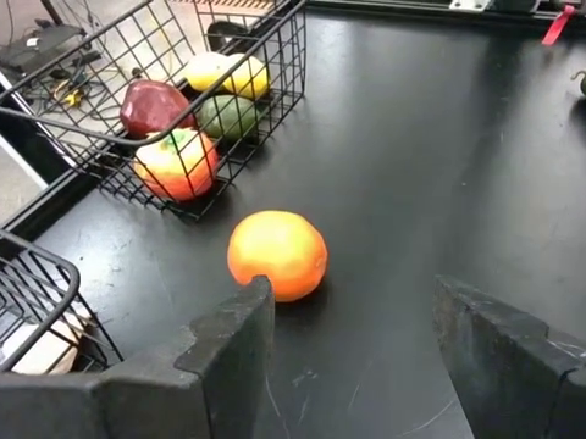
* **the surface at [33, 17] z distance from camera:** 124.2 in.
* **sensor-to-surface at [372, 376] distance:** 10.8 in.
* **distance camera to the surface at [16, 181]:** 83.0 in.
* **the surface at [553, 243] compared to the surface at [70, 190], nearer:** The surface at [553, 243].
